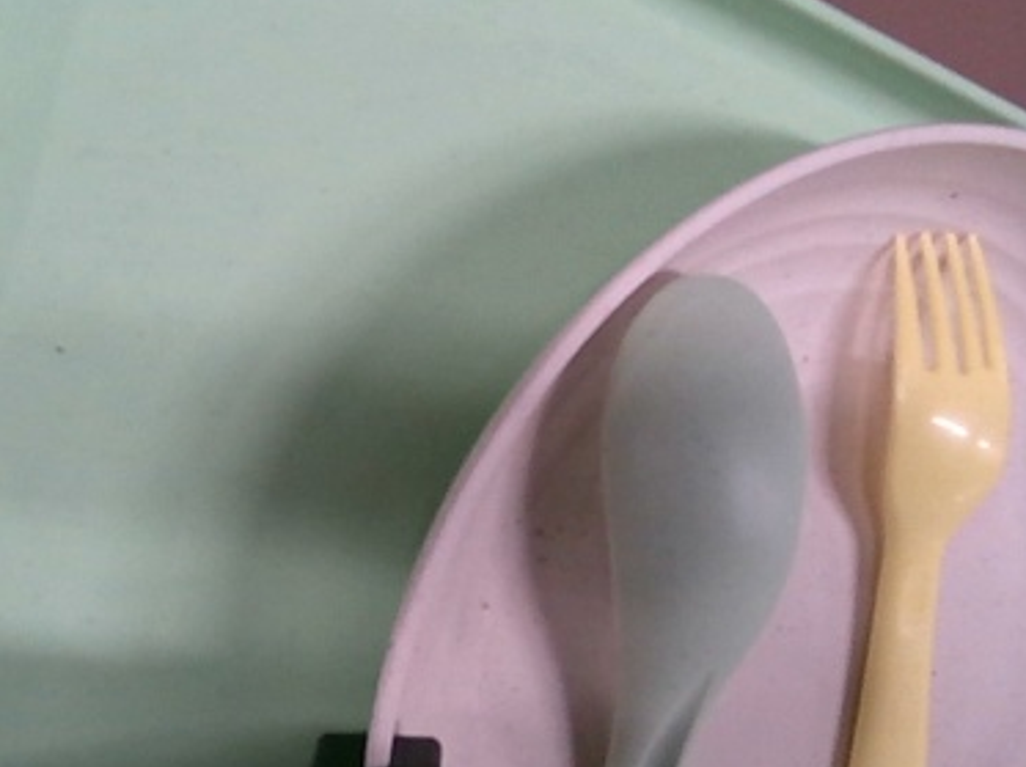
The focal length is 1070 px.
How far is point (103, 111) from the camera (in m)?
0.154
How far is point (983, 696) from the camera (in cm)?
21.1
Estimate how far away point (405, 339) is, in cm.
17.8
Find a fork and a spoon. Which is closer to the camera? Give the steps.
Fork: at (950, 369), depth ≈ 18.2 cm
Spoon: at (700, 454), depth ≈ 15.4 cm
Compare the depths: 15.4 < 18.2
Closer to the camera: spoon
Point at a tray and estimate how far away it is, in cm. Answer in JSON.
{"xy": [265, 97], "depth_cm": 16.3}
